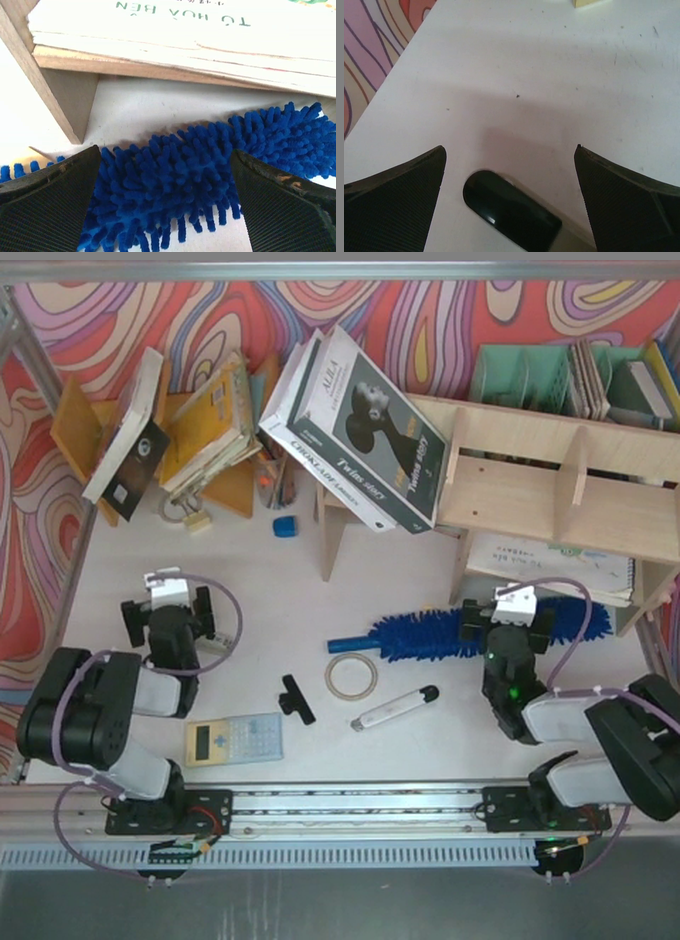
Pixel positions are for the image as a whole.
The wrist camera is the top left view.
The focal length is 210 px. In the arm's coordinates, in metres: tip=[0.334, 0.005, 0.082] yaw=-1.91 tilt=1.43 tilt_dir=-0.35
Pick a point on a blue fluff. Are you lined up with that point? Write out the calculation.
Blue fluff: at (173, 183)
Going straight down, the gripper lands at: (161, 167)
Offset right in the picture ~ 0.011 m
Offset up in the picture ~ -0.012 m
Picture right, in the arm's axes = (cos(yaw), sin(yaw)) = (cos(-1.91), sin(-1.91)) = (-0.333, -0.943)
Picture up, in the arm's axes = (-sin(yaw), cos(yaw)) = (0.943, -0.333)
Move = offset right * picture right + offset up * picture up = 0.011 * (-0.333, -0.943) + (-0.012) * (0.943, -0.333) = (-0.015, -0.006) m
New position = tip + move = (0.334, 0.005) + (-0.015, -0.006) = (0.319, -0.001) m
Distance to move = sqrt((-0.015)**2 + (-0.006)**2) = 0.016 m
Lined up (within 0.02 m)? 0.016 < 0.02, so yes
